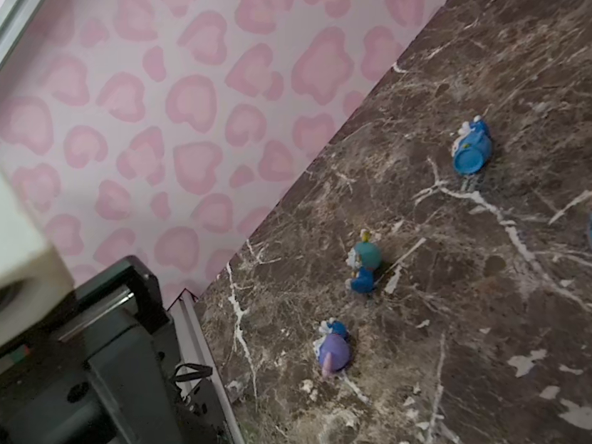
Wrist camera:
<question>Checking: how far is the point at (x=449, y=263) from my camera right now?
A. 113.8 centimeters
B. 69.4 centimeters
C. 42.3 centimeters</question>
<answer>C.</answer>
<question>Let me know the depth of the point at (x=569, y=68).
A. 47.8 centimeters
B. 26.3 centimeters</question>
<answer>A.</answer>
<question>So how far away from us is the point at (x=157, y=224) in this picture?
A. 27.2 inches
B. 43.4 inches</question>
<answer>A.</answer>
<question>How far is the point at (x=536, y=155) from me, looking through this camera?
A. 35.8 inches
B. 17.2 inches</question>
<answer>B.</answer>
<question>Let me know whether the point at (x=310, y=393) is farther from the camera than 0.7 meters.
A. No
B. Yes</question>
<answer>A.</answer>
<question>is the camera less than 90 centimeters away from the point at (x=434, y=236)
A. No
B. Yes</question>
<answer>B.</answer>
